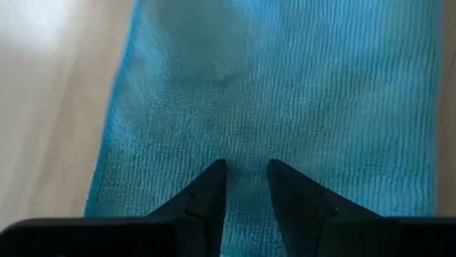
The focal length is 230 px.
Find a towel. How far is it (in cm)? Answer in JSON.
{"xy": [292, 81], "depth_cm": 11.4}
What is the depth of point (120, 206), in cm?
12.3
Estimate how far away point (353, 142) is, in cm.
10.7
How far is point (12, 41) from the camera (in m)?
0.14
